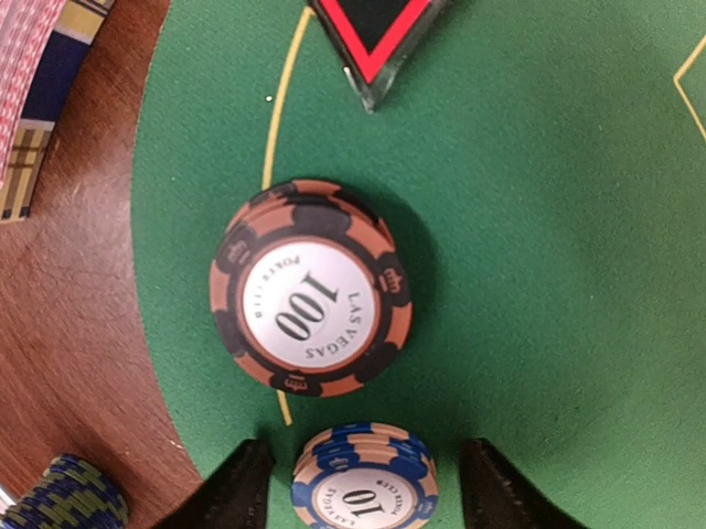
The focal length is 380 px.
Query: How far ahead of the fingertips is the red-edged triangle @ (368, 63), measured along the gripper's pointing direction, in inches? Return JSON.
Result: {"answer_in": 0.4}
